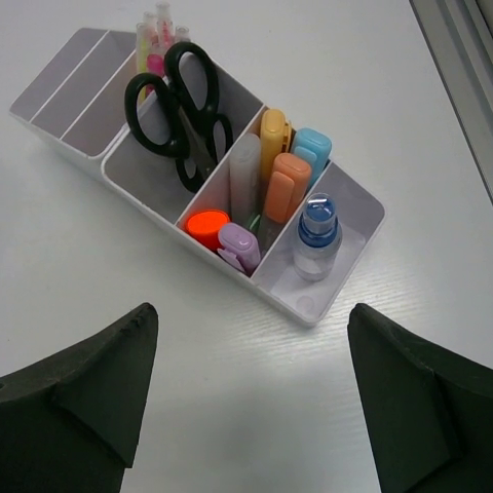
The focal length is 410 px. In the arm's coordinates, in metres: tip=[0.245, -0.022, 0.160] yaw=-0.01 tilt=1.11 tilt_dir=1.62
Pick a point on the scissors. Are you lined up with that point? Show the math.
Scissors: at (192, 123)
Where the gripper would land, going straight down: (279, 338)
Gap right in the image: about -0.045 m
Gap up in the image: about 0.124 m
Image right, in the arm's axes = (cos(yaw), sin(yaw)) = (cos(-0.01), sin(-0.01)) = (1.000, -0.010)
Image up, in the arm's axes = (-sin(yaw), cos(yaw)) = (0.010, 1.000)
Move = gap right * image right + gap up * image up = -0.045 * (1.000, -0.010) + 0.124 * (0.010, 1.000) = (-0.044, 0.124) m
Target = tip + move = (0.245, -0.022) + (-0.044, 0.124) = (0.201, 0.102) m
Length of the move = sqrt((-0.044)^2 + 0.124^2) = 0.132 m
Lined up (within 0.02 m)? 0.132 >= 0.02, so no
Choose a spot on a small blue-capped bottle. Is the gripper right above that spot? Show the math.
Small blue-capped bottle: at (317, 241)
Where the gripper would land, going straight down: (279, 338)
Gap right in the image: about 0.028 m
Gap up in the image: about 0.047 m
Image right, in the arm's axes = (cos(yaw), sin(yaw)) = (cos(-0.01), sin(-0.01)) = (1.000, -0.010)
Image up, in the arm's axes = (-sin(yaw), cos(yaw)) = (0.010, 1.000)
Move = gap right * image right + gap up * image up = 0.028 * (1.000, -0.010) + 0.047 * (0.010, 1.000) = (0.028, 0.047) m
Target = tip + move = (0.245, -0.022) + (0.028, 0.047) = (0.273, 0.025) m
Length of the move = sqrt(0.028^2 + 0.047^2) = 0.055 m
Lined up (within 0.02 m)? 0.055 >= 0.02, so no
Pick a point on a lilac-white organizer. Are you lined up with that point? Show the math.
Lilac-white organizer: at (71, 107)
Where the gripper would land, going straight down: (279, 338)
Gap right in the image: about -0.145 m
Gap up in the image: about 0.163 m
Image right, in the arm's axes = (cos(yaw), sin(yaw)) = (cos(-0.01), sin(-0.01)) = (1.000, -0.010)
Image up, in the arm's axes = (-sin(yaw), cos(yaw)) = (0.010, 1.000)
Move = gap right * image right + gap up * image up = -0.145 * (1.000, -0.010) + 0.163 * (0.010, 1.000) = (-0.143, 0.164) m
Target = tip + move = (0.245, -0.022) + (-0.143, 0.164) = (0.102, 0.142) m
Length of the move = sqrt((-0.143)^2 + 0.164^2) = 0.218 m
Lined up (within 0.02 m)? 0.218 >= 0.02, so no
